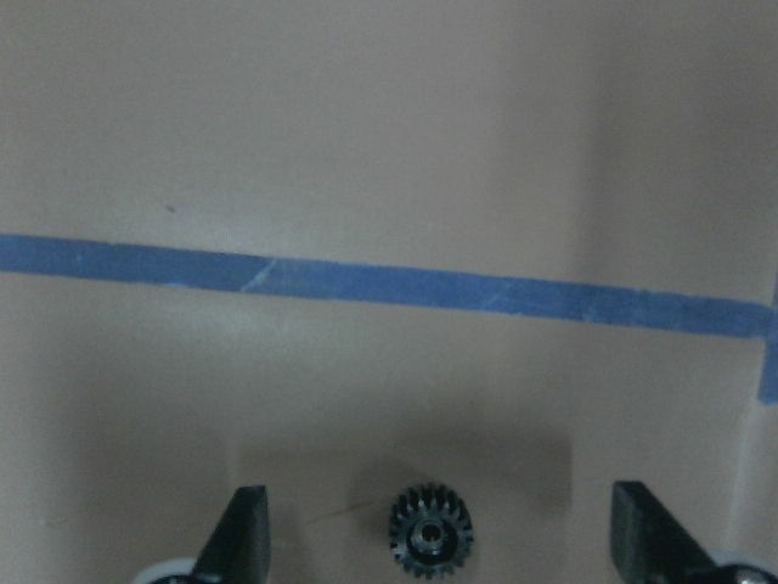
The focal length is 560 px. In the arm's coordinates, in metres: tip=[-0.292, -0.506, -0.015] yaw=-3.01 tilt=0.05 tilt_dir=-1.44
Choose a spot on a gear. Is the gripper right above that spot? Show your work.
Gear: at (432, 535)
Where the gripper would land: (436, 496)
Error right in the image ~ -0.002 m
Error up in the image ~ -0.007 m
Image right, in the arm's axes = (cos(yaw), sin(yaw)) = (cos(-3.01), sin(-3.01)) = (-0.991, -0.131)
Image up, in the arm's axes = (-sin(yaw), cos(yaw)) = (0.131, -0.991)
Move = error right * image right + error up * image up = -0.002 * (-0.991, -0.131) + (-0.007) * (0.131, -0.991) = (0.001, 0.007) m
New position = tip + move = (-0.292, -0.506) + (0.001, 0.007) = (-0.291, -0.499) m
Distance to move = sqrt(0.001**2 + 0.007**2) = 0.007 m
Lined up (within 0.02 m)? 0.007 < 0.02, so yes
